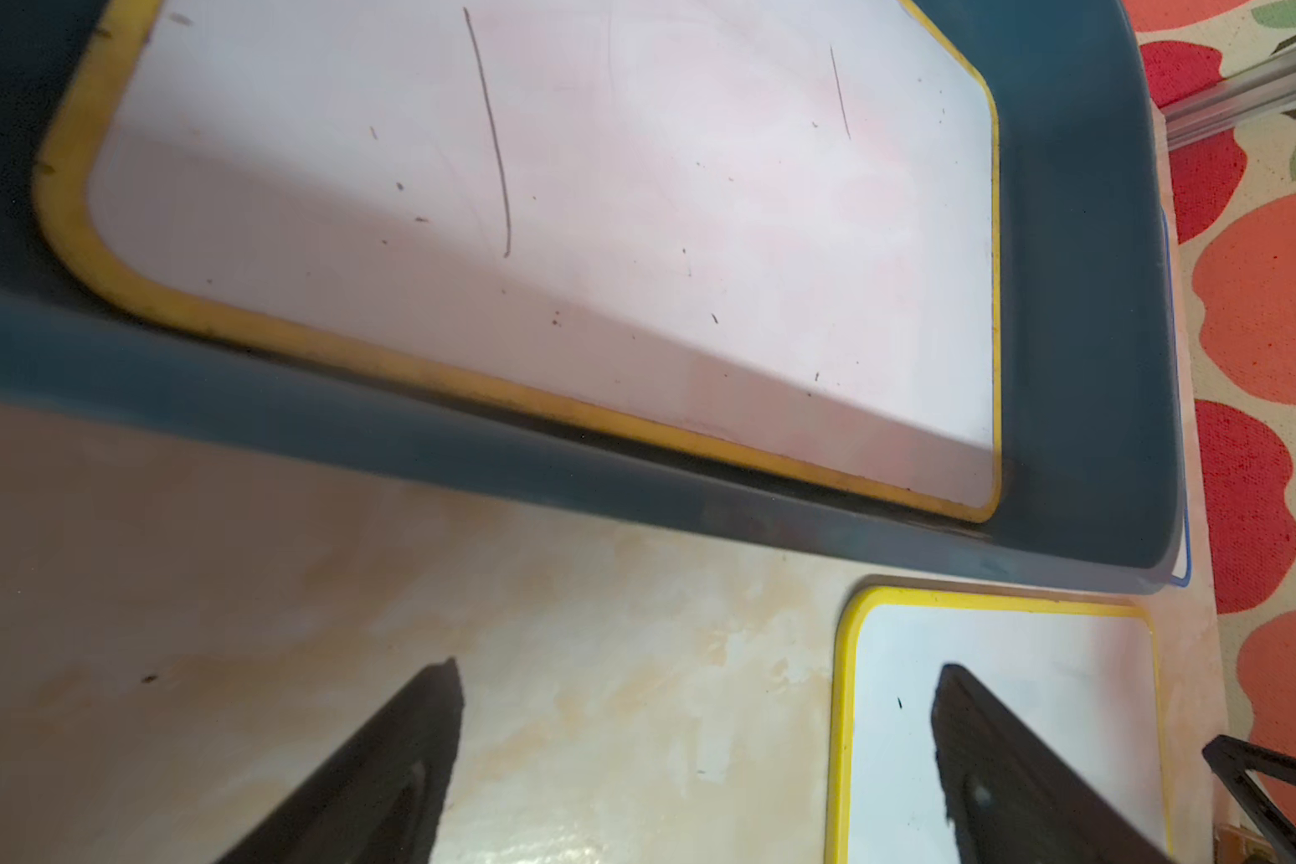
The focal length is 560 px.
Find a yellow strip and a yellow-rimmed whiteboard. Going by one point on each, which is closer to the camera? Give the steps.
Yellow strip: at (79, 126), depth ≈ 9.2 cm
Yellow-rimmed whiteboard: at (553, 146), depth ≈ 14.3 cm
Compare the depths: 9.2 < 14.3
Closer: yellow strip
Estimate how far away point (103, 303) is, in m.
0.093
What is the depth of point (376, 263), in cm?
11.7
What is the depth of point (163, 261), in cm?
9.8
